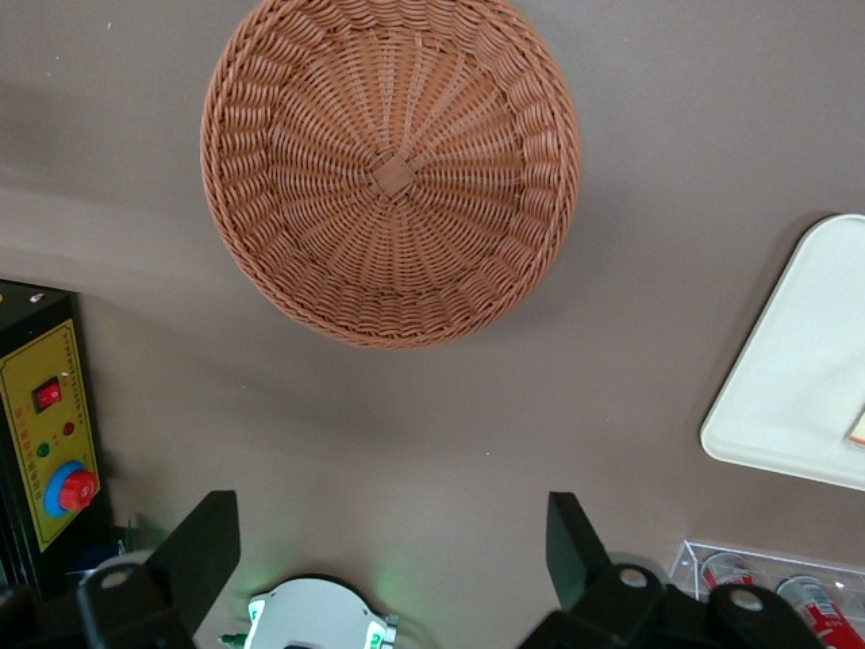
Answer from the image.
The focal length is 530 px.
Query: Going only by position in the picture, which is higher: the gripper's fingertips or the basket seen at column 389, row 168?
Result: The basket seen at column 389, row 168 is higher in the picture.
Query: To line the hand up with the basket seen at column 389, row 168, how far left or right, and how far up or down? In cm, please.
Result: Shift it 2.5 cm left and 14.2 cm up.
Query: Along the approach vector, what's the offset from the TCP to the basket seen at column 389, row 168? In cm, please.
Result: Approx. 30.7 cm.
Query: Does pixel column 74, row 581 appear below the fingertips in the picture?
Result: Yes.
